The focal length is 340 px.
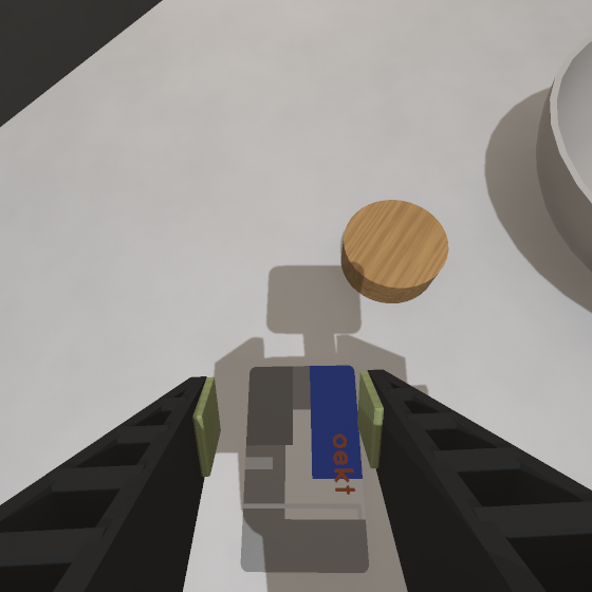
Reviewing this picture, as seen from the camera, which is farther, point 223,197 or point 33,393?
point 223,197

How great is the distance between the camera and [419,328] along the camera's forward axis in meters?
0.180

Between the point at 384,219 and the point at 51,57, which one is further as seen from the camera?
the point at 51,57

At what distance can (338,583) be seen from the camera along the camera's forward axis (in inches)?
5.48

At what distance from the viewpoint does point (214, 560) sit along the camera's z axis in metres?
0.144

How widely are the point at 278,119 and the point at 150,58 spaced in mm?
135

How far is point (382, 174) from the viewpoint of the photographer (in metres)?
0.222

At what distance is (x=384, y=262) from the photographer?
173 millimetres

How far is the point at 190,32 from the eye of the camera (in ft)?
0.970

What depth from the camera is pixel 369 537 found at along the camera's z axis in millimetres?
145

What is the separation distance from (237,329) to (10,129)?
247 millimetres

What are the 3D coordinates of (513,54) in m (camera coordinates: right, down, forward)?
(0.170, -0.189, 0.263)

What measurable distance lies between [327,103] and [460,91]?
0.324 ft

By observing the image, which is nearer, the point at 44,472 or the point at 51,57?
the point at 44,472

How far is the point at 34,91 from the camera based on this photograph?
43.9cm

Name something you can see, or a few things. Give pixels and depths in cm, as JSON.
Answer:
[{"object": "card", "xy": [303, 473], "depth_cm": 15.5}, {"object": "cylinder", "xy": [392, 251], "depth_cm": 17.6}]

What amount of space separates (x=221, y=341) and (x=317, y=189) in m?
0.115

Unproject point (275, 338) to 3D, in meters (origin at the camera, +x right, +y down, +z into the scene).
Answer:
(-0.011, 0.023, 0.182)
